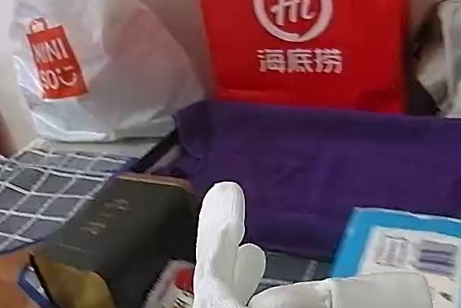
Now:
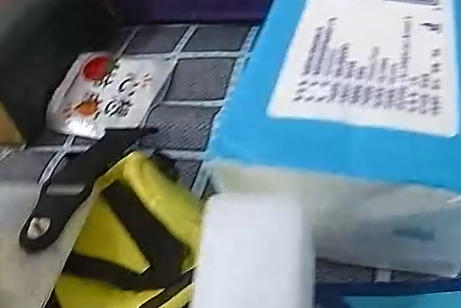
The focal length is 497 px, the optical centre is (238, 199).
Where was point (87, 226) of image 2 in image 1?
out of view
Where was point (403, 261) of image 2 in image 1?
out of view
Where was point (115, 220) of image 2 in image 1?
out of view
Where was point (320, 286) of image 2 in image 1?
out of view
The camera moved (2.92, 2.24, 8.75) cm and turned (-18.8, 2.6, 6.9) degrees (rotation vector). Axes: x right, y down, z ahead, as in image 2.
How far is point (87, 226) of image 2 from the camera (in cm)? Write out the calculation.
In image 1: out of view, so can't triangulate
Depth ≈ 19.6 cm
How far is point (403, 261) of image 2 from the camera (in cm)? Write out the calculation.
In image 1: out of view, so can't triangulate
Depth ≈ 17.6 cm
